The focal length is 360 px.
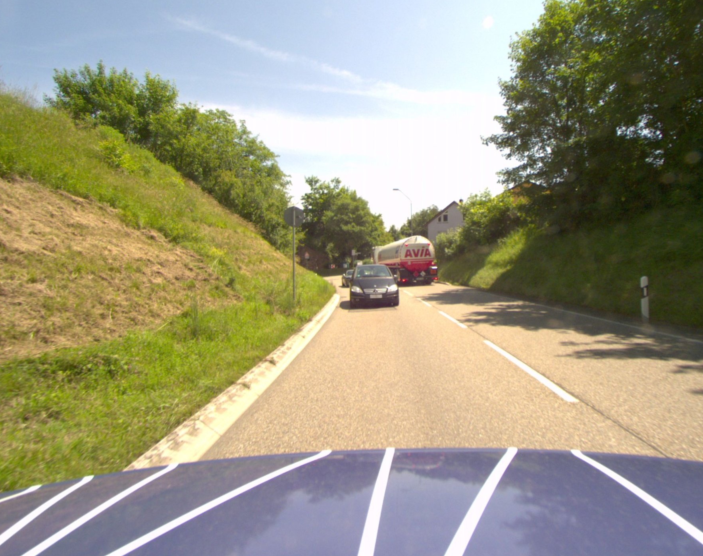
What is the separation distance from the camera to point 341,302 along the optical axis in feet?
54.8

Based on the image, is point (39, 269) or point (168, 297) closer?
point (39, 269)

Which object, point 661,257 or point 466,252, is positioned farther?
point 466,252

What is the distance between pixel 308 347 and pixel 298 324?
145 centimetres

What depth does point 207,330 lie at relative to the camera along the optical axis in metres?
6.40

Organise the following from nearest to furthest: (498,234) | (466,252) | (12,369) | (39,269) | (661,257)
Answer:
(12,369), (39,269), (661,257), (498,234), (466,252)

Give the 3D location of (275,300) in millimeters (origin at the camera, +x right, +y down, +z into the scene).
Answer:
(-2051, 616, 10528)

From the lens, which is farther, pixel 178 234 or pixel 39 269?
pixel 178 234

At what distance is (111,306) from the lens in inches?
237

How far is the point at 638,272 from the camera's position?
9852 mm

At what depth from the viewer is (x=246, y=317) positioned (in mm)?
8533

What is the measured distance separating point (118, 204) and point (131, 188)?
2.31 metres

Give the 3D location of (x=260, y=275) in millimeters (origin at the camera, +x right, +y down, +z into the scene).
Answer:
(-2985, -112, 12731)

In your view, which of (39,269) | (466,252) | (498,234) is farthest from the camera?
(466,252)

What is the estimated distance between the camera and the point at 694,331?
22.5 ft

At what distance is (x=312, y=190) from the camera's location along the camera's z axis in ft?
209

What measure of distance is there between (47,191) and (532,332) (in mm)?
10851

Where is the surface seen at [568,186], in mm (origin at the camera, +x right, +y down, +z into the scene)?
(10039, -4210, 15472)

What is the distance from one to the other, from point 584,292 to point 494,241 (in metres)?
13.9

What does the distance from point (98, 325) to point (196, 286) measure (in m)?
3.49

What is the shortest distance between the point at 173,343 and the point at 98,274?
205cm

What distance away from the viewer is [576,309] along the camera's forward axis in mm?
11135

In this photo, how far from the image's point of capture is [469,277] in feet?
77.1
